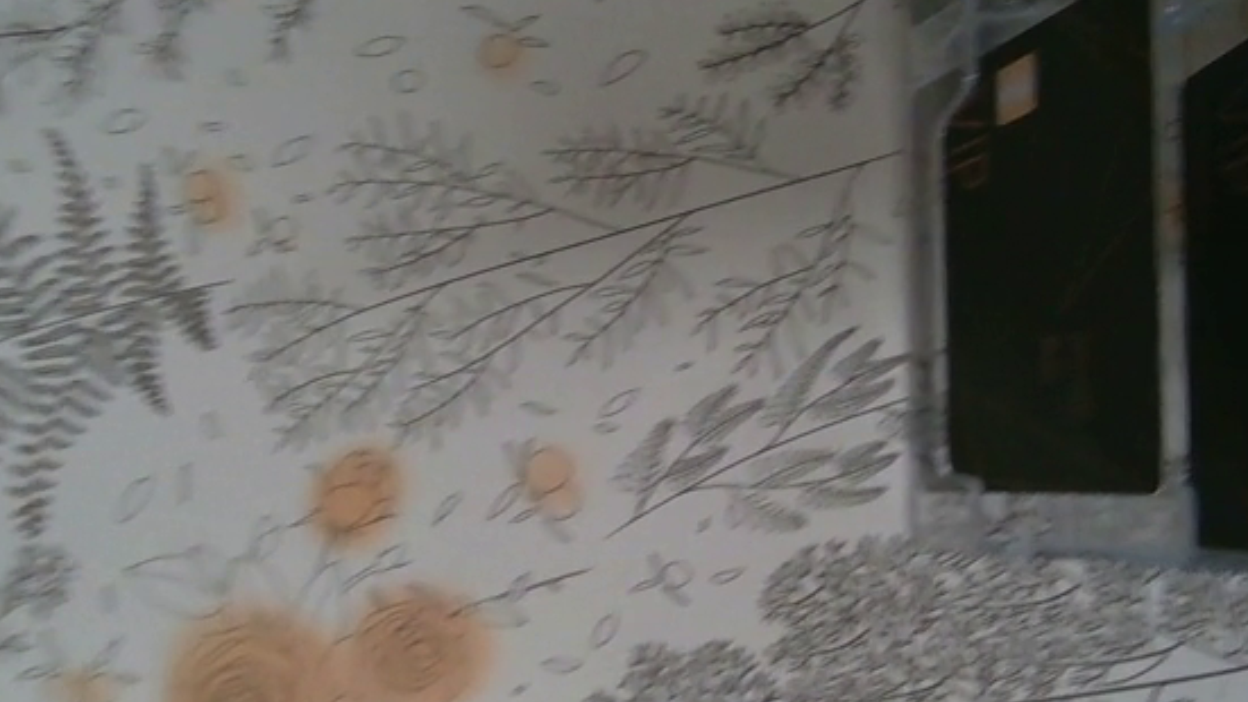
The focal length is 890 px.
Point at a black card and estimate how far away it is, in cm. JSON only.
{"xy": [1047, 146], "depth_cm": 15.6}
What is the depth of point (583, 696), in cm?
19.6
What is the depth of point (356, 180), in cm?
20.6
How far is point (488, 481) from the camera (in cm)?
20.0
